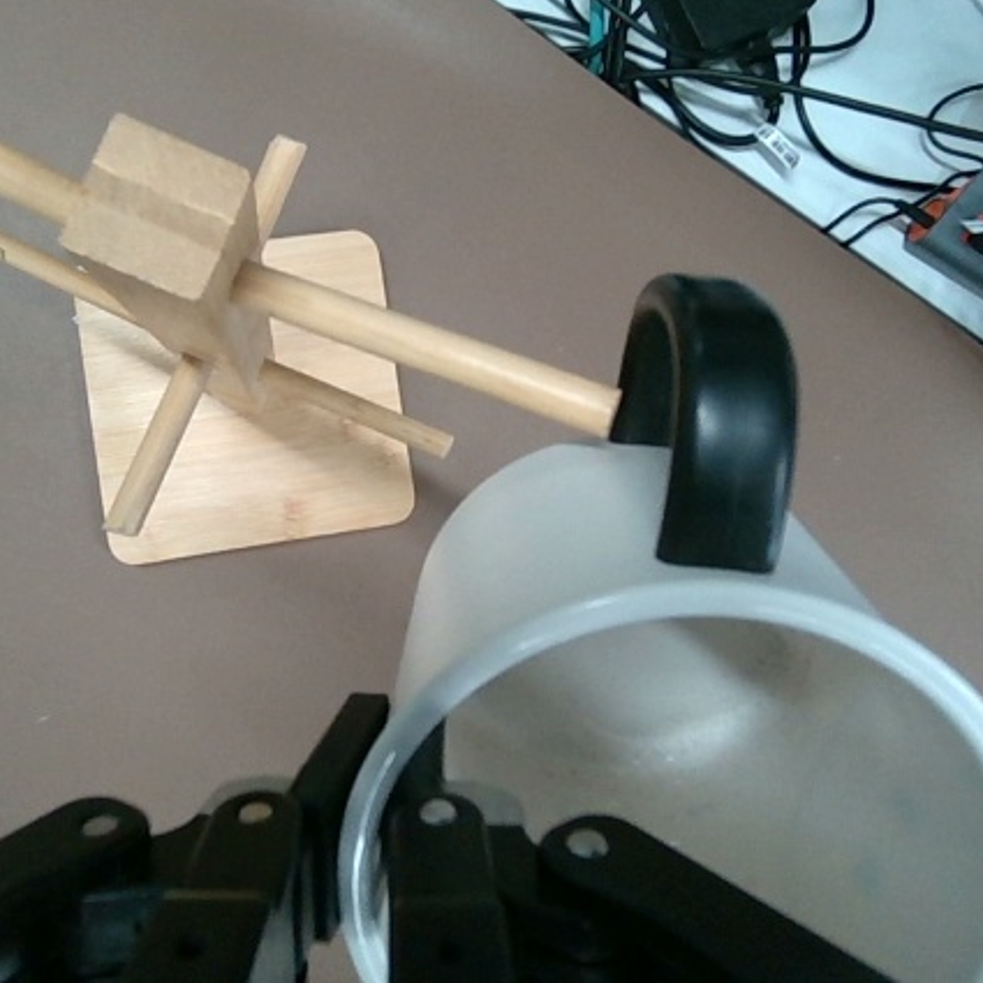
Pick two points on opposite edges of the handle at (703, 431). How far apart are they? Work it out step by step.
Actual span ≈ 4.1 cm
Opposite edges: (689, 565), (719, 280)
Span in the image = √((719 - 689)² + (565 - 280)²) = 287 px
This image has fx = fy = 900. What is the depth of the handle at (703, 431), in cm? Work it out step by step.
Distance from the camera = focal length · actual span / span in the image = 900 · 4.1 / 287 = 12.9 cm
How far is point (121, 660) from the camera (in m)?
0.469
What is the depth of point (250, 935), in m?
0.087
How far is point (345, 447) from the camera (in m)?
0.485
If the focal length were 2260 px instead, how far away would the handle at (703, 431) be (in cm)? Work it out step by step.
Distance from the camera = focal length · actual span / span in the image = 2260 · 4.1 / 287 = 32.3 cm
